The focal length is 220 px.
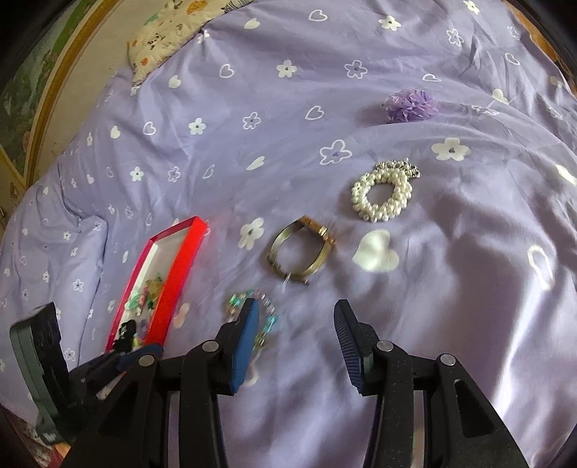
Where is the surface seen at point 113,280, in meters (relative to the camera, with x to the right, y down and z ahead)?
(-0.531, 0.098, 0.493)

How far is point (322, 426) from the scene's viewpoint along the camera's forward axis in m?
0.10

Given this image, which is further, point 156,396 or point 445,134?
point 445,134

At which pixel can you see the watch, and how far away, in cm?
(302,253), 20.6 cm

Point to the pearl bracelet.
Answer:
(383, 196)

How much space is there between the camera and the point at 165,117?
41.6 centimetres

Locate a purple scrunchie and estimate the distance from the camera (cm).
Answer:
(411, 105), 21.1 cm

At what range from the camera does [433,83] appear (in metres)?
0.26

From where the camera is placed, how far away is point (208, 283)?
25.9 cm

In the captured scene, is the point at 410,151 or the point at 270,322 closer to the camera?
the point at 270,322

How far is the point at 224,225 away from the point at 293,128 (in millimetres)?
210

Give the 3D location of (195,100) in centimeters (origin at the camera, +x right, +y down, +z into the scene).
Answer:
(-23.2, -35.0, 40.7)

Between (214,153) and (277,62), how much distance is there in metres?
0.25

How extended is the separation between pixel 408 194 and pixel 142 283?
49.7cm

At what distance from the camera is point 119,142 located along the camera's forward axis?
431mm

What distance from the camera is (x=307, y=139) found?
313 mm

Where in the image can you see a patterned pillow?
(169, 32)

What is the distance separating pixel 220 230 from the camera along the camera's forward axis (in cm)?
31.1

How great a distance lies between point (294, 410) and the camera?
11.9 centimetres

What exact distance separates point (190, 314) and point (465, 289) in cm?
27.6

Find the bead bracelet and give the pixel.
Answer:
(265, 317)
